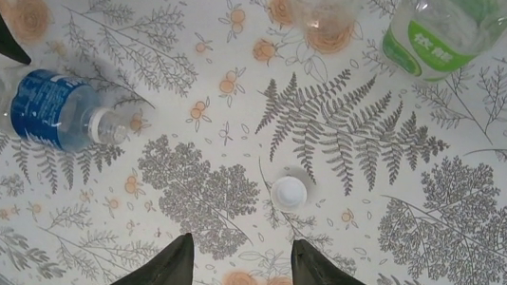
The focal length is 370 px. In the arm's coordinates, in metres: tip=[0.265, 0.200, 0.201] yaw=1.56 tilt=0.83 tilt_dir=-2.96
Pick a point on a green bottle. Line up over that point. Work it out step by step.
Green bottle: pixel (444, 20)
Spot straight below the gripper: (288, 208)
Error right in the picture ≈ 0.094 m
Error up in the picture ≈ 0.111 m
Picture right, in the arm's axes = (cos(yaw), sin(yaw)) = (cos(1.56), sin(1.56)) = (0.011, 1.000)
Picture up, in the arm's axes = (-sin(yaw), cos(yaw)) = (-1.000, 0.011)
Move = error right × picture right + error up × picture up = 0.094 × (0.011, 1.000) + 0.111 × (-1.000, 0.011) = (-0.110, 0.095) m
New position = tip + move = (0.265, 0.200) + (-0.110, 0.095) = (0.155, 0.295) m
Distance to move = √((-0.110)² + 0.095²) = 0.145 m
Lined up before moving (within 0.02 m)? 0.145 ≥ 0.02, so no
